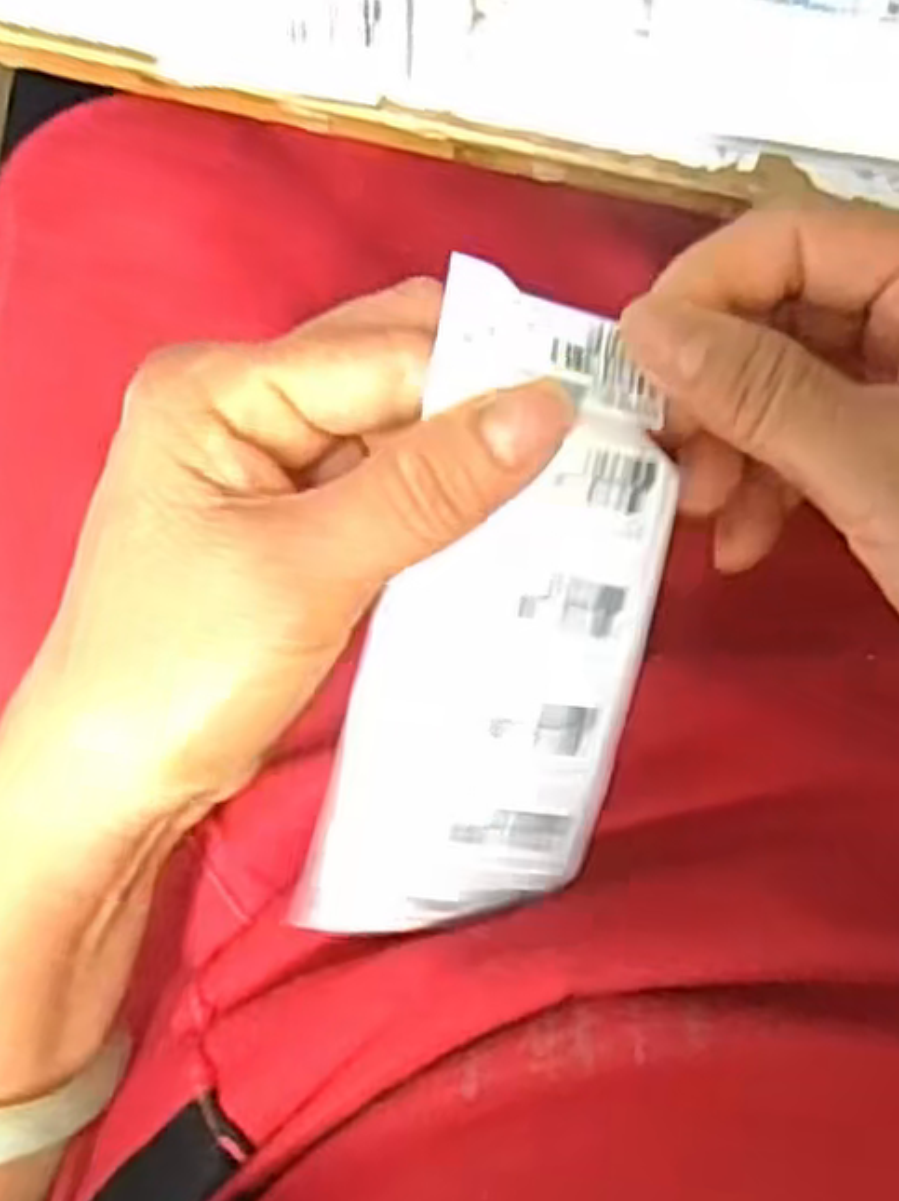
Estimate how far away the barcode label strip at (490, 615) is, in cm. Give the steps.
Opposite edges: (571, 307), (417, 933)
Physical span ≈ 13.1 cm
Span in pixels = sqrt((571 - 417)^2 + (933 - 307)^2) = 645 px
Focal length ≈ 1260 px
Distance = focal length * physical span / span in pixels = 1260 * 13.1 / 645 = 25.6 cm
